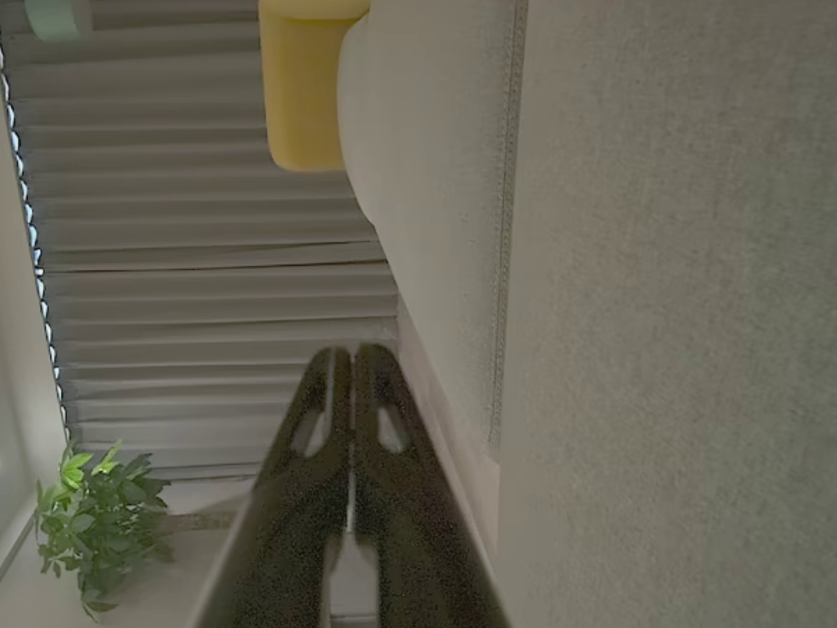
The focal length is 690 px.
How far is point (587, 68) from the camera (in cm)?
26.7
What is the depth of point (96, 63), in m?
3.447
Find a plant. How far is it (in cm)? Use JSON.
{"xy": [100, 510], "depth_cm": 334.5}
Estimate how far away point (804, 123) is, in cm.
15.0
